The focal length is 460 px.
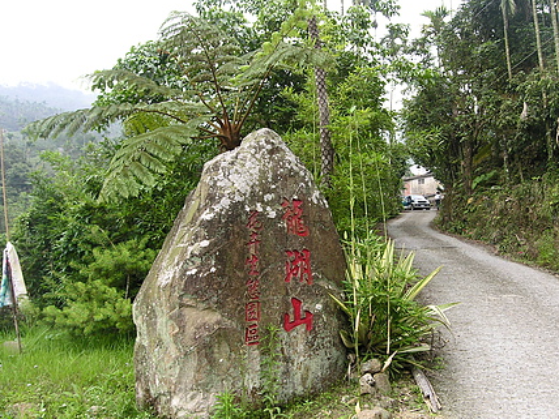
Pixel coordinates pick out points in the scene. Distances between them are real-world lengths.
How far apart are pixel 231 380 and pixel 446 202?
1583 centimetres

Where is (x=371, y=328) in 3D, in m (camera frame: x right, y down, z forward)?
(0.88, 1.13, 4.23)

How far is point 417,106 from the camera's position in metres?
15.3

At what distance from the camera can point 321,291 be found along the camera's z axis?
13.5 feet

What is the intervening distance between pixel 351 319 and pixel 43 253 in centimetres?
624

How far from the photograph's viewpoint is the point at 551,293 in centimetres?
658

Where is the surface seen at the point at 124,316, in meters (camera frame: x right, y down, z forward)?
(-1.79, 1.25, 5.49)

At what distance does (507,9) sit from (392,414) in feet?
51.4

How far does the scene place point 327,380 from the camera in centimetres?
401

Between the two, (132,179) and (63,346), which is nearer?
(132,179)

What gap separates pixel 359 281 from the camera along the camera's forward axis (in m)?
4.32

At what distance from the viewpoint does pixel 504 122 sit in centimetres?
1264

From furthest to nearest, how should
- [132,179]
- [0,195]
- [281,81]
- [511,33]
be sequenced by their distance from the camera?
[0,195]
[511,33]
[281,81]
[132,179]

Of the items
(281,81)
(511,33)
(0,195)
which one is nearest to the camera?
(281,81)

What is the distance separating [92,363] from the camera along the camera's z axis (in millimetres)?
5210

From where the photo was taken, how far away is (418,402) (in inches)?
148

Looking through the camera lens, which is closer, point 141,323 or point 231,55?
point 141,323

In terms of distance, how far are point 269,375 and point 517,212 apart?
10.2 m

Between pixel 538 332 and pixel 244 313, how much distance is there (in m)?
3.58

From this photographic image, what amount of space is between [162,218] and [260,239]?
2.89 m

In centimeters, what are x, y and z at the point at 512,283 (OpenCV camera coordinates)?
(384, 123, 716)

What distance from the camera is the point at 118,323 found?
5461 millimetres

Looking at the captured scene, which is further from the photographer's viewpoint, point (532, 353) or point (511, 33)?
point (511, 33)
